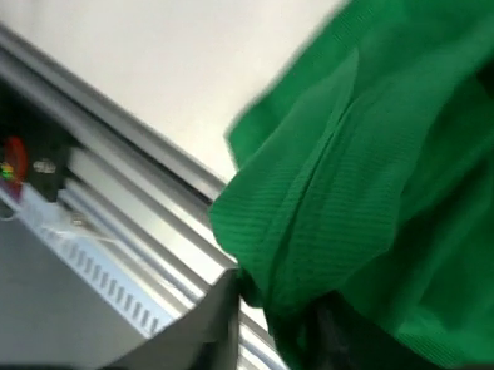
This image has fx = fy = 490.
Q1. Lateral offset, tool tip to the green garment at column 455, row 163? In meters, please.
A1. 0.060 meters right

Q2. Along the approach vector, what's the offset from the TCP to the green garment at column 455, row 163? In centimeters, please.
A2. 3.5 centimeters

